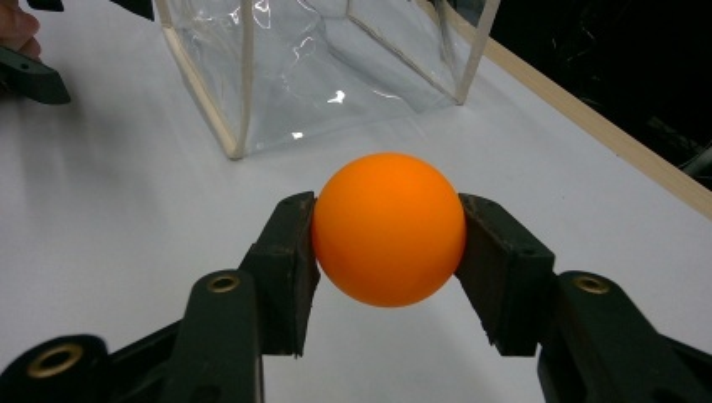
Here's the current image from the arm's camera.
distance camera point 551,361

~6.7 centimeters

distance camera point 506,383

~19.7 centimeters

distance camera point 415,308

~21.7 centimeters

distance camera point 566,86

~171.9 centimeters

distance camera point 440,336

~20.8 centimeters

